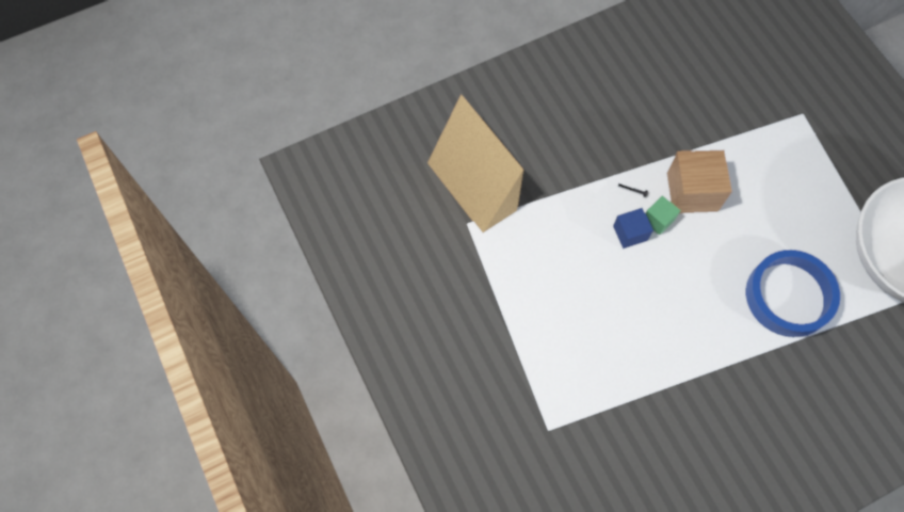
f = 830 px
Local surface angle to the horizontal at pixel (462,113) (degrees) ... 65
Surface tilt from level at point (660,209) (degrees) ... 0
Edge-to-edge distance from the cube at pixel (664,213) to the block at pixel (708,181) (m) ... 0.004
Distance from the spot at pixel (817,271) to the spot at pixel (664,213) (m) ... 0.175
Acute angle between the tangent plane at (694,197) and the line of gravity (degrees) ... 2
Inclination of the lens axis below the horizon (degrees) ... 68
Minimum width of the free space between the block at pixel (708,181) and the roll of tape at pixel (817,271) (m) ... 0.075
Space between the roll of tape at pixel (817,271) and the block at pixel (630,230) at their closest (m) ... 0.116
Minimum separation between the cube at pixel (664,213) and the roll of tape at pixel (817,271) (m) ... 0.101
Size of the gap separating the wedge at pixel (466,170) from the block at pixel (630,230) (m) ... 0.110
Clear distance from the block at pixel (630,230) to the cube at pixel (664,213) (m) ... 0.004
